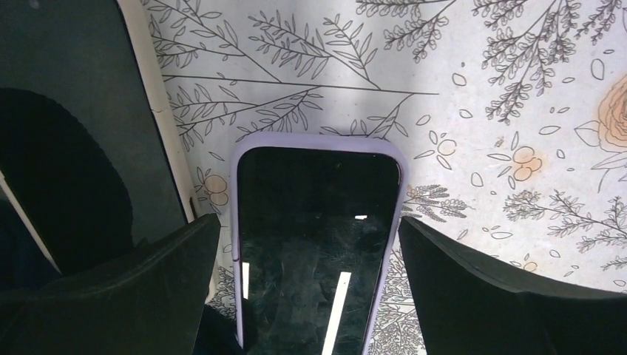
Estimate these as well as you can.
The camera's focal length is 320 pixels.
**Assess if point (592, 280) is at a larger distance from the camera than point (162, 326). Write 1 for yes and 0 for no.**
1

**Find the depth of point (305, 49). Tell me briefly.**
Estimated at 0.122 m.

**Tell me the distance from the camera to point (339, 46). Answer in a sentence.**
It's roughly 0.121 m from the lens.

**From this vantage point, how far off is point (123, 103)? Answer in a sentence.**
It's 0.119 m away.

